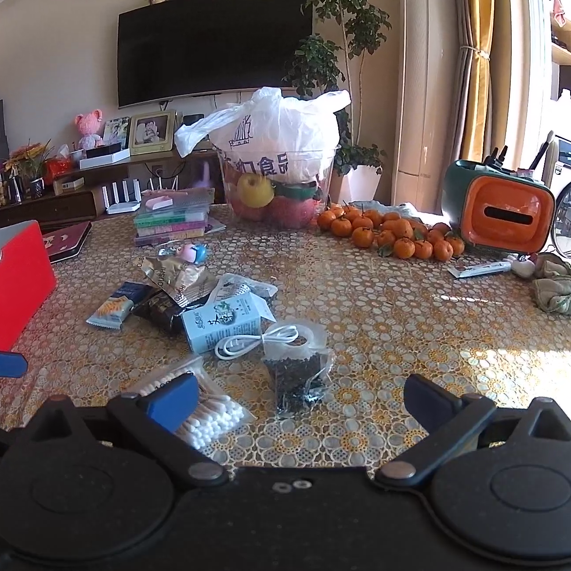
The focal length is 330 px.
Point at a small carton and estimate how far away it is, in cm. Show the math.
Location: (208, 324)
Edges: (222, 299), (233, 335)
Apparent size = sqrt((233 - 222)^2 + (335 - 299)^2) = 38 px
Real size: about 3.4 cm
Distance from the camera = focal length * real size / apparent size = 330 * 3.4 / 38 = 29.5 cm
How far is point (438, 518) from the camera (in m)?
0.04
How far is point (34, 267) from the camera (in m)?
0.33
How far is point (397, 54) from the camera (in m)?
1.35
